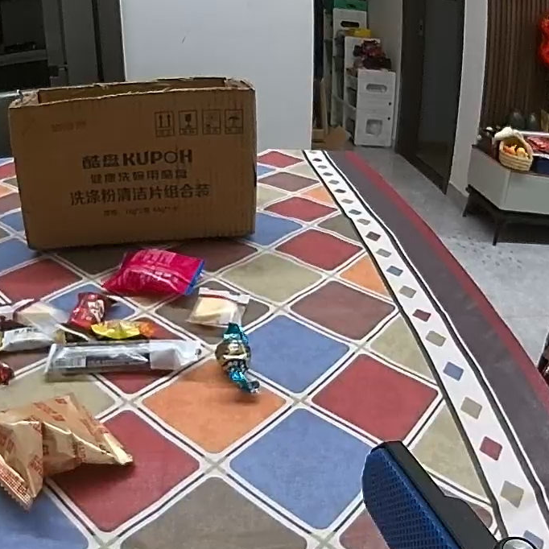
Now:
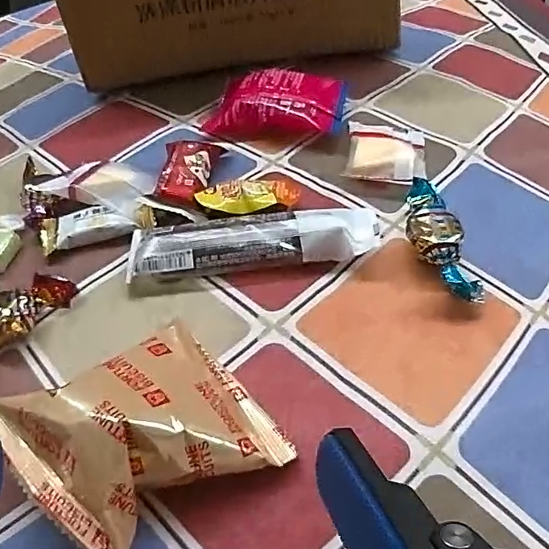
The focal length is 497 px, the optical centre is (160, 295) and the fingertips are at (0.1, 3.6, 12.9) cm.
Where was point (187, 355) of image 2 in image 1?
[76, 408]
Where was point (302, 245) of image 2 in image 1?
[150, 358]
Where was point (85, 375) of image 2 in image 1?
[20, 407]
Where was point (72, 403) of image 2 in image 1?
[12, 417]
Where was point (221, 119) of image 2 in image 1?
[116, 281]
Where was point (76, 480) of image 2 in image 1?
[11, 456]
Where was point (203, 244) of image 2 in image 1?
[92, 353]
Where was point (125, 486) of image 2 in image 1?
[38, 457]
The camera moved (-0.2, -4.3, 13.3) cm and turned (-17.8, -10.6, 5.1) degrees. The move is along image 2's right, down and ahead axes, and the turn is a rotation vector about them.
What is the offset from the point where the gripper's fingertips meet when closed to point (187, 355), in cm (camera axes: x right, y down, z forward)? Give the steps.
In image 1: (76, 408)
Lens distortion: small
Without the rotation = (76, 408) rotated by (17.8, 10.6, -5.1) degrees = (173, 254)
Disparity in y = 254 − 355 = -101 px
Pixels from centre = 254 − 295 = -41 px
Depth = (focal length × move down − pixels from centre × move ahead) ÷ disparity = (497 × (-4.3) − (-41) × 13.3) ÷ (-101) = (-2137.1 − (-545.3)) ÷ (-101) = -1591.8 ÷ (-101) = 15.8 cm
Right of the camera = (x − centre x) × depth ÷ focal length = (187 − 160) × 15.8 ÷ 497 = 0.9 cm
Down from the camera = (y − centre y) × depth ÷ focal length = (355 − 295) × 15.8 ÷ 497 = 1.9 cm
From the fingertips = (right, down, depth) − fingertips = (0.9, 1.9, 15.8) − (0.1, 3.6, 12.9) = (0.8, -1.7, 2.9) cm
Between the fingers? no
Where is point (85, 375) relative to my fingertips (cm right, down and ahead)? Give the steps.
In image 1: (20, 407)
Lens distortion: small
Without the rotation = (20, 407) rotated by (17.8, 10.6, -5.1) degrees = (121, 257)
Disparity in y = 257 − 375 = -118 px
Pixels from centre = 257 − 295 = -38 px
Depth = (focal length × move down − pixels from centre × move ahead) ÷ disparity = (497 × (-4.3) − (-38) × 13.3) ÷ (-118) = (-2137.1 − (-505.4)) ÷ (-118) = -1631.7 ÷ (-118) = 13.8 cm
Right of the camera = (x − centre x) × depth ÷ focal length = (85 − 160) × 13.8 ÷ 497 = -2.1 cm
Down from the camera = (y − centre y) × depth ÷ focal length = (375 − 295) × 13.8 ÷ 497 = 2.2 cm
From the fingertips = (right, down, depth) − fingertips = (-2.1, 2.2, 13.8) − (0.1, 3.6, 12.9) = (-2.2, -1.4, 0.9) cm
Between the fingers? maybe
